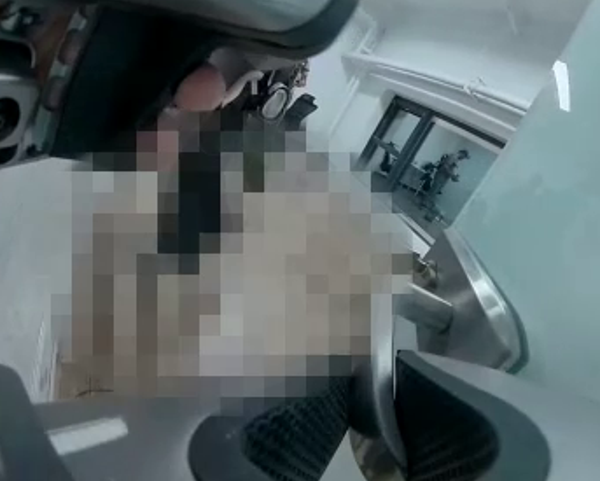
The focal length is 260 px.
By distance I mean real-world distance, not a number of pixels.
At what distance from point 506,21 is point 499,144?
1.60 m

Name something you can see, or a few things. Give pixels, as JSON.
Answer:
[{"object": "lever", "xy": [375, 394]}, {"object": "plate", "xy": [494, 317]}]

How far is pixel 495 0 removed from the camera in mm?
1828

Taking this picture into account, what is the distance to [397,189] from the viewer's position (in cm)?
372.5

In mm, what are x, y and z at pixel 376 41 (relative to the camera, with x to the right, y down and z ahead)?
(1120, -3441, 3715)

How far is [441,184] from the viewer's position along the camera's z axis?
123.28 inches

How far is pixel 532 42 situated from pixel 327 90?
3.22 meters

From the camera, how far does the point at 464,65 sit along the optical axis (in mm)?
2428

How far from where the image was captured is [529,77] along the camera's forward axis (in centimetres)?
177.9

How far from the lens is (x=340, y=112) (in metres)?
4.41

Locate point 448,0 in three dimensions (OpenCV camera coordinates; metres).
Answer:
(1.751, -3.275, 2.366)

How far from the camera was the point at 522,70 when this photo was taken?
72.22 inches

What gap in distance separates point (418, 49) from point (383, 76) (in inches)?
27.88

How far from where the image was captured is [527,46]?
1750 millimetres
